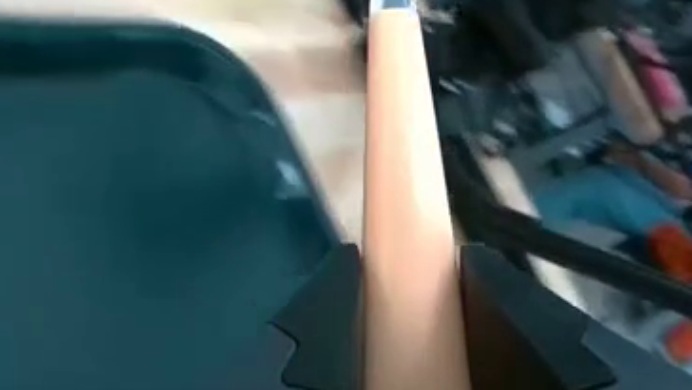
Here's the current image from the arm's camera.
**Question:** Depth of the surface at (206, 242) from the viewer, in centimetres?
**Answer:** 32.8 centimetres

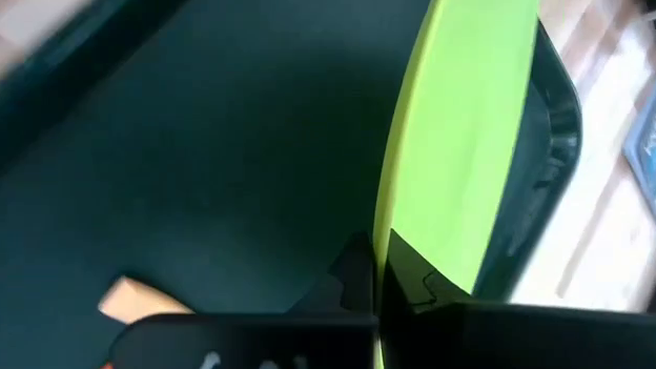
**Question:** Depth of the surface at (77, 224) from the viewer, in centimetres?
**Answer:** 16.7 centimetres

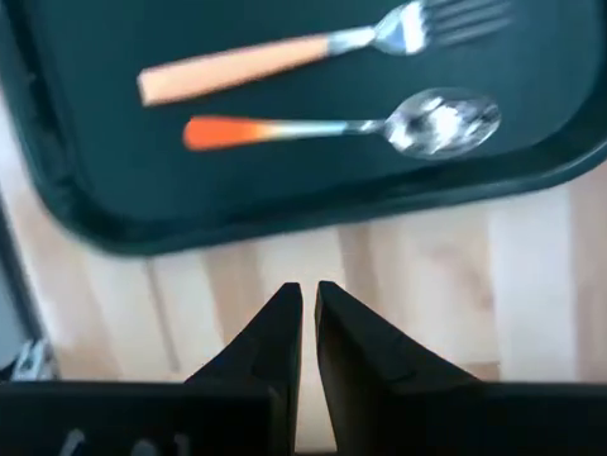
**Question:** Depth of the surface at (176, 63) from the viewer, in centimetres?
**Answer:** 24.6 centimetres

